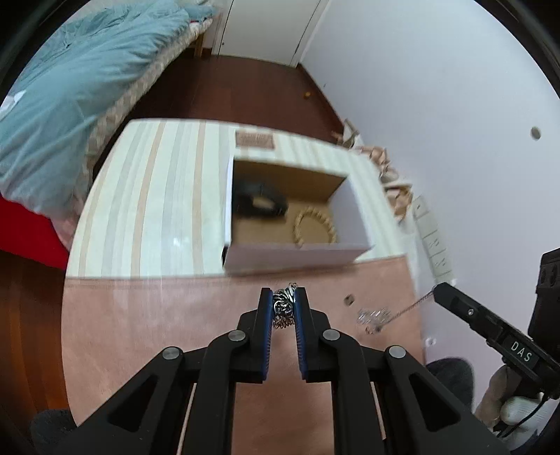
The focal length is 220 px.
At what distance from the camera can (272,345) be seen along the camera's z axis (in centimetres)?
23.4

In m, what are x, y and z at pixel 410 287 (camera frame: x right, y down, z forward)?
(0.243, 0.094, 0.347)

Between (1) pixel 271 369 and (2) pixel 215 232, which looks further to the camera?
(2) pixel 215 232

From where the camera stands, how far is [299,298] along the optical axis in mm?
111

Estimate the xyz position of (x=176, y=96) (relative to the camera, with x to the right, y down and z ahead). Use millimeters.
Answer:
(-675, -906, 1041)

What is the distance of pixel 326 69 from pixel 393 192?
4.483ft

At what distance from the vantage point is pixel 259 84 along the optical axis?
4.527 feet

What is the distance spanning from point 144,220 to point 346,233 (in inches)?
11.37

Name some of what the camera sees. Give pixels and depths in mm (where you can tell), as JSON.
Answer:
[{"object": "open white box", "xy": [298, 257], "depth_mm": 246}, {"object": "black band", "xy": [260, 201]}, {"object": "thin crystal necklace", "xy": [376, 316]}, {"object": "beaded bracelet", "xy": [315, 224]}, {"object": "striped cloth", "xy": [153, 195], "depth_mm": 265}, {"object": "pink mat", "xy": [147, 325], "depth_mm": 195}]

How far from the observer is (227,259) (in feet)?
0.75

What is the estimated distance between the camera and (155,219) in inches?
9.95

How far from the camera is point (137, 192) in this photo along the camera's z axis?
10.16 inches

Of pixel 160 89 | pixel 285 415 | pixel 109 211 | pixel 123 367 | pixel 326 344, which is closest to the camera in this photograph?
pixel 326 344

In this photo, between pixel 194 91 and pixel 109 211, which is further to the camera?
pixel 194 91

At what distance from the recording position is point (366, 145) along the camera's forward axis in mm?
1094

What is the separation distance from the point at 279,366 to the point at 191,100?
1.43 meters

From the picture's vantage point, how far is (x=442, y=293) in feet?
0.46

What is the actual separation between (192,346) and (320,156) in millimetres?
401
